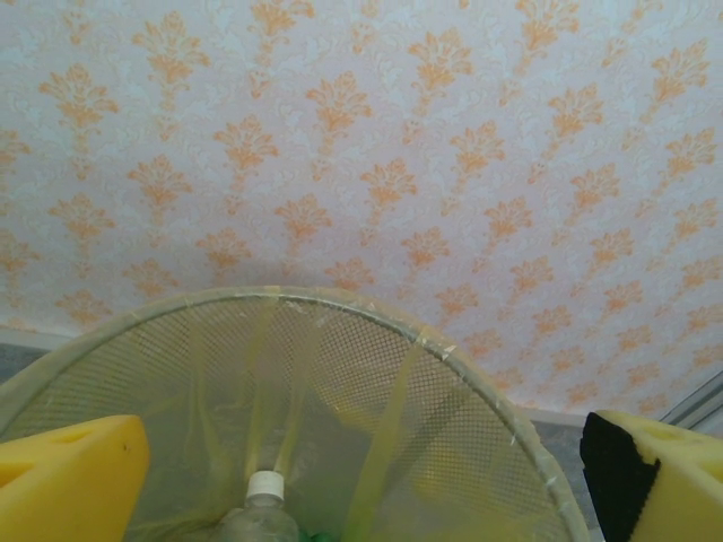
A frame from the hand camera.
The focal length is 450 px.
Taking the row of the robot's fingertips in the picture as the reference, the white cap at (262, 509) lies below it.
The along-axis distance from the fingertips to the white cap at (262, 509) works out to 0.169 m.
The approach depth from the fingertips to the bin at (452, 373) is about 0.153 m.
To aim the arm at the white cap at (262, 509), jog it 0.080 m to the left and 0.259 m down.
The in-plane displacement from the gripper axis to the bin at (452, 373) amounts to 0.056 m to the right and 0.105 m down.
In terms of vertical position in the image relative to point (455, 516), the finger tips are further up.
